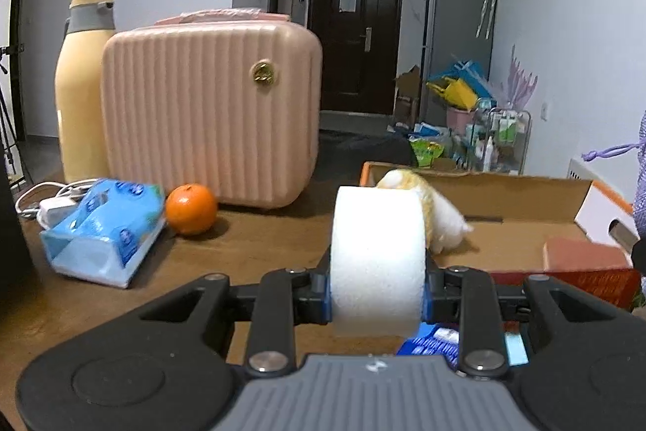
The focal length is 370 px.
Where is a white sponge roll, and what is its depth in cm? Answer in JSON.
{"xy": [378, 239], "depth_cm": 11.4}
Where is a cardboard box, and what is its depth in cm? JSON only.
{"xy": [513, 215], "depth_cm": 48.6}
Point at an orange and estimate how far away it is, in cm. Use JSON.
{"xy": [191, 206], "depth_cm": 37.3}
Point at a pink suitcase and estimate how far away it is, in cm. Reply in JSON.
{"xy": [213, 101], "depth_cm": 40.5}
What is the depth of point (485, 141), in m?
2.022
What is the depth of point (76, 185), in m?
0.420
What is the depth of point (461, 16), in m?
2.771
